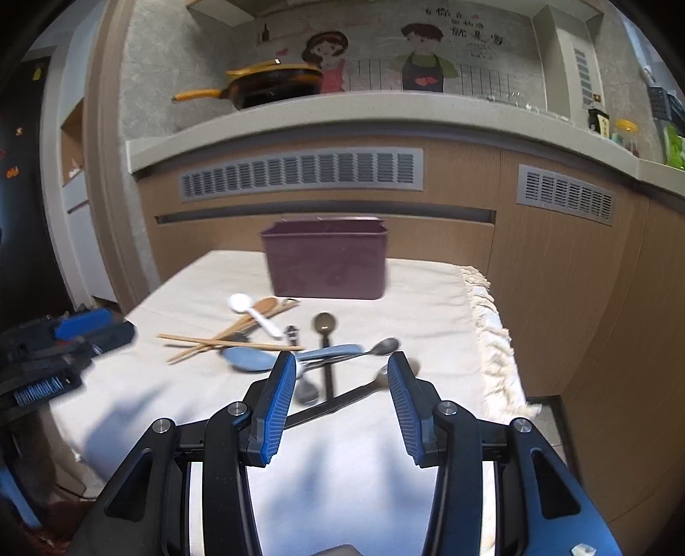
The cloth at (492, 338) is how far from the camera? (in inches) Roughly is fine. Tell me briefly.
Answer:
The camera is 11 in from the cloth at (492, 338).
What's the depth of the white plastic spoon in this frame? (in inches) Roughly is fine. Tell me briefly.
Answer:
14 in, roughly.
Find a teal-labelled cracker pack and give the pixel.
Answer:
I can't answer that: there isn't a teal-labelled cracker pack in the photo.
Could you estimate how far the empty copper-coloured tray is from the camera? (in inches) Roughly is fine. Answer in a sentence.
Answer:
I'd need a view that shows the empty copper-coloured tray, and this one doesn't.
Point to a maroon divided utensil holder.
Answer:
(328, 263)
